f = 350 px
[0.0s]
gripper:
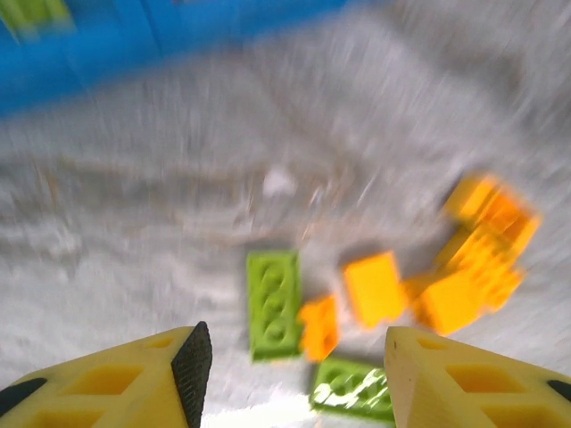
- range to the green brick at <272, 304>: 8.3 inches
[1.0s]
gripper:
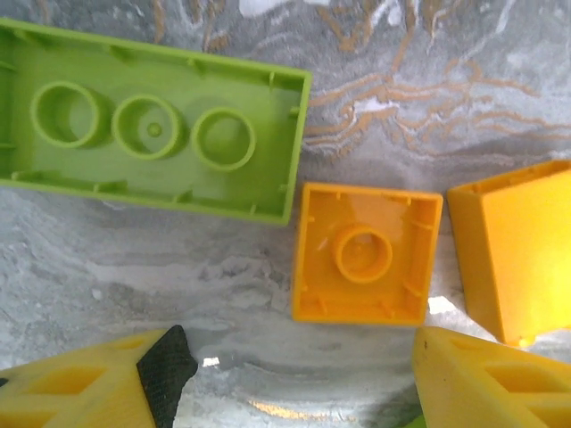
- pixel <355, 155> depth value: 3.5 inches
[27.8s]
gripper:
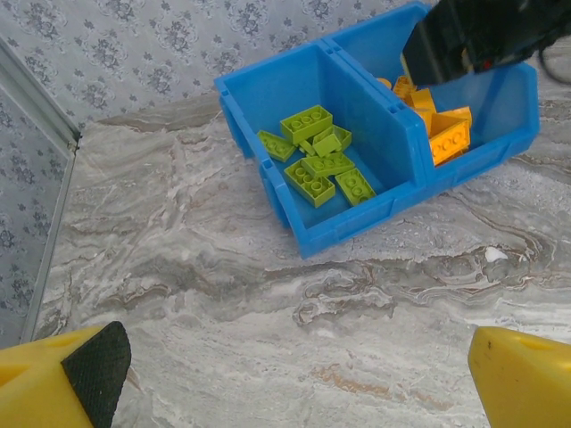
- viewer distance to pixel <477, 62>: 11.2 inches
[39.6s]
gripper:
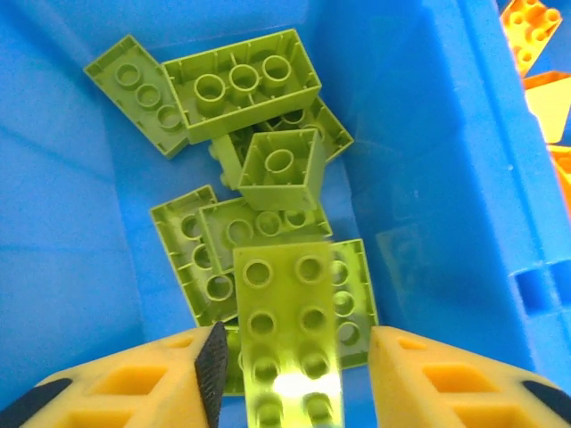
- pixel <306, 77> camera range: 6.3 inches
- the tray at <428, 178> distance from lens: 4.6 inches
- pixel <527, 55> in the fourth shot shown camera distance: 7.8 inches
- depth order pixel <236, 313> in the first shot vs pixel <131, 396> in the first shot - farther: pixel <236, 313> in the first shot
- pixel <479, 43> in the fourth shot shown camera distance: 3.8 inches
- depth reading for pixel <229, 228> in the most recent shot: 6.3 inches
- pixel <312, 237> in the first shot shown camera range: 9.0 inches
